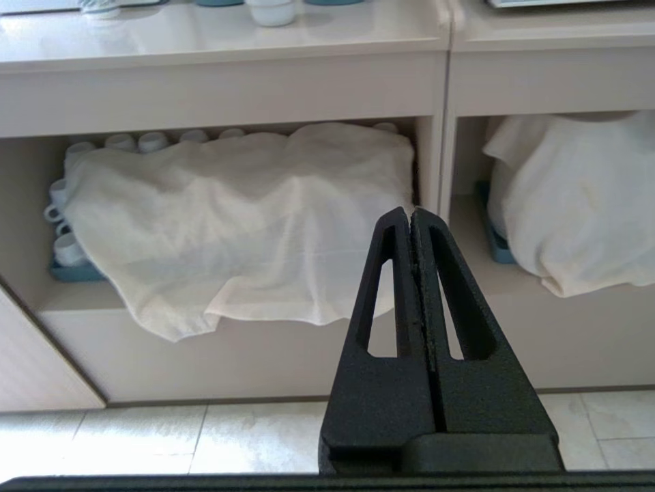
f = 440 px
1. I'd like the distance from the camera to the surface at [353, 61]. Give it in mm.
Approximately 573 mm.
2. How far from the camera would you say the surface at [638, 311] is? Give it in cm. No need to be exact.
Depth: 87 cm.
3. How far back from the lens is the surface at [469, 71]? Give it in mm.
568 mm from the camera.
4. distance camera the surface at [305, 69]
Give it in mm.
Approximately 585 mm.
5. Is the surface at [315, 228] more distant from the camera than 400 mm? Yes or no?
yes
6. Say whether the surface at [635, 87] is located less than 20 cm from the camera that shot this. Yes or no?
no
